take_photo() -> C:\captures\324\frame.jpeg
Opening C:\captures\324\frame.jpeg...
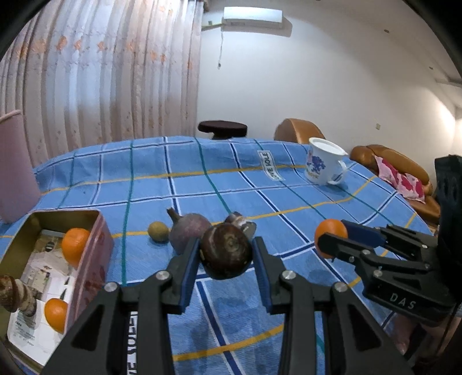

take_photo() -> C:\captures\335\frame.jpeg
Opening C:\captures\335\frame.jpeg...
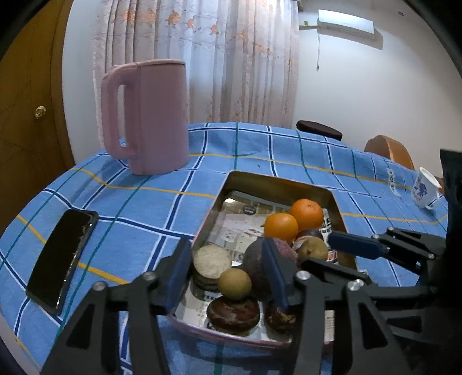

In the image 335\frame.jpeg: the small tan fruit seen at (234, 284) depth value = 11.4 cm.
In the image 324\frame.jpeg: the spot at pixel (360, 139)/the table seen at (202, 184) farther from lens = The spot at pixel (360, 139).
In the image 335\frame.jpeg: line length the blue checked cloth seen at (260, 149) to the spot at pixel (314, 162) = 13.5 cm.
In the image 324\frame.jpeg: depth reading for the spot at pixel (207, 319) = 12.9 cm.
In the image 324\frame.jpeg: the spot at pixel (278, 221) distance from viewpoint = 25.8 cm.
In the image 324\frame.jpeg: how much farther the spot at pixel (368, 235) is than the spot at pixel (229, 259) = 2.6 cm.
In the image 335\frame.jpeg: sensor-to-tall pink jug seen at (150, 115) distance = 25.6 cm.
